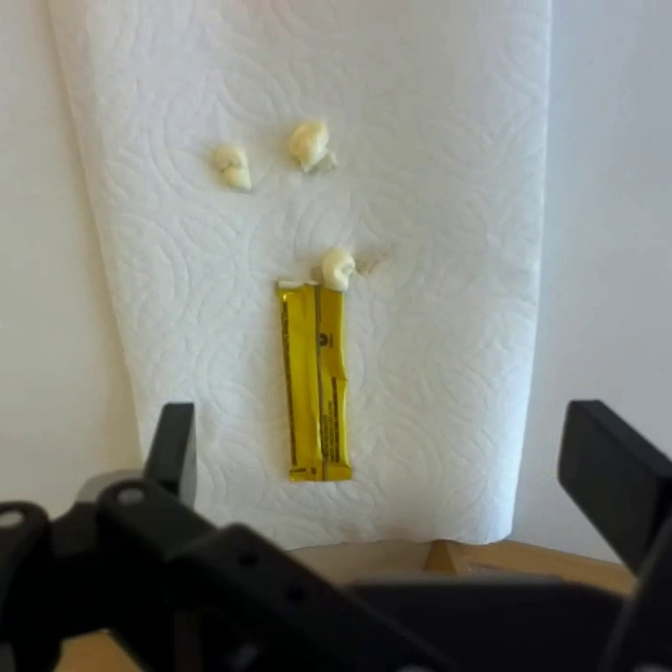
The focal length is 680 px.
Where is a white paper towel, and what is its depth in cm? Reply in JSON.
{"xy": [197, 73], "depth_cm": 25.2}
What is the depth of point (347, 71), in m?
0.247
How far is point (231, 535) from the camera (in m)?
0.098
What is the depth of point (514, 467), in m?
0.313
